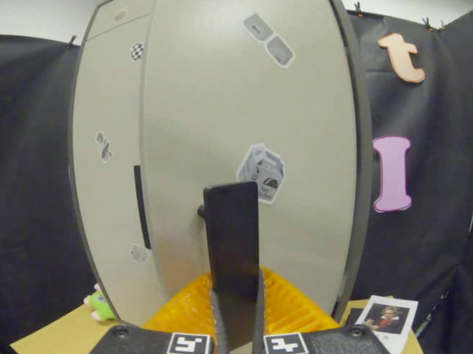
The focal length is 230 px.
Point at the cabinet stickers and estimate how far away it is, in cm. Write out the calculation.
Position in the image: (264, 172)
Edges: (241, 162), (282, 183)
Apparent span = √((282 - 241)² + (183 - 162)²) = 46 px
Real span ≈ 3.2 cm
Depth = focal length · real span / apparent span = 230 · 3.2 / 46 = 16.0 cm
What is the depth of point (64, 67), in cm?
31.2
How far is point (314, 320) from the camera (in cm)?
7.7
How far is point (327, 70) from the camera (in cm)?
12.8
